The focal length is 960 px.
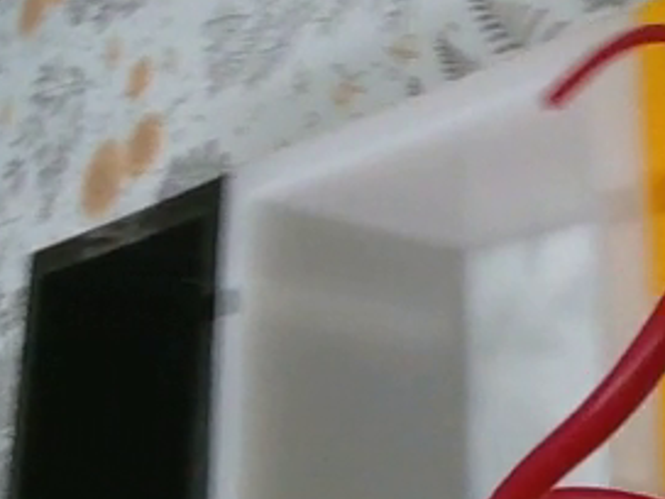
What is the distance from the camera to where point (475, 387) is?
269 millimetres

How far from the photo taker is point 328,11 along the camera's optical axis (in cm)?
36.3

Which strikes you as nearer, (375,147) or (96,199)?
(375,147)

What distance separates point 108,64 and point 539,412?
1.109 ft

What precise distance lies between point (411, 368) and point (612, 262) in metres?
0.110

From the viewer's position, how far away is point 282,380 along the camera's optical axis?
0.750ft

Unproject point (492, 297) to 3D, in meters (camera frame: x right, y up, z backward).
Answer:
(0.046, -0.013, -0.270)

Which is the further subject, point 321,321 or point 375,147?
point 321,321

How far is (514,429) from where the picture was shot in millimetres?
257

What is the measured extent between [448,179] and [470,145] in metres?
0.021

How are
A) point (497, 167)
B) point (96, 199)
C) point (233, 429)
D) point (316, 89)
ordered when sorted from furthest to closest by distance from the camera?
point (96, 199) → point (316, 89) → point (233, 429) → point (497, 167)

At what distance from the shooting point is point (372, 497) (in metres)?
0.238

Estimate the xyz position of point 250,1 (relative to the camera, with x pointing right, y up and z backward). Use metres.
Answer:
(-0.034, 0.106, -0.409)

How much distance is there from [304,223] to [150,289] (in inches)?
3.14

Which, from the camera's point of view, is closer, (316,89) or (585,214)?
(585,214)

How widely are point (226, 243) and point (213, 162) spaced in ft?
0.570

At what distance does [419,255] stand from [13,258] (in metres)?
0.363

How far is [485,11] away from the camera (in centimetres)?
29.8

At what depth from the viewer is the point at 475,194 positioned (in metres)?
0.221

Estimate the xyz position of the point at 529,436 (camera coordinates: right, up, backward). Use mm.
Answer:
(53, -50, -253)

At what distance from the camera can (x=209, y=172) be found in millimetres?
410

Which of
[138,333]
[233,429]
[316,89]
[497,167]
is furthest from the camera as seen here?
[316,89]

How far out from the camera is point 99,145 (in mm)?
499
